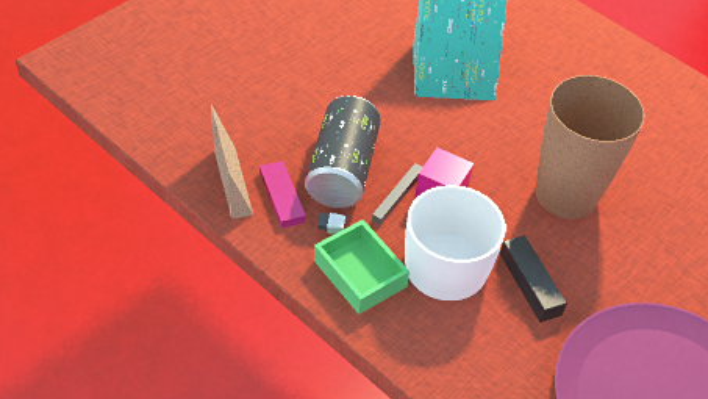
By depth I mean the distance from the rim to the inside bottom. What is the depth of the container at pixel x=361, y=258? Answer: 0.023 metres.
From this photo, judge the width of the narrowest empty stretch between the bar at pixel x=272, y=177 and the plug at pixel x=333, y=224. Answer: 0.015 metres.
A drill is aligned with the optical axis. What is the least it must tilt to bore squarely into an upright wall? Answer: 50°.
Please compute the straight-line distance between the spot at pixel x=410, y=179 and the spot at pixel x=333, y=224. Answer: 0.114 metres.
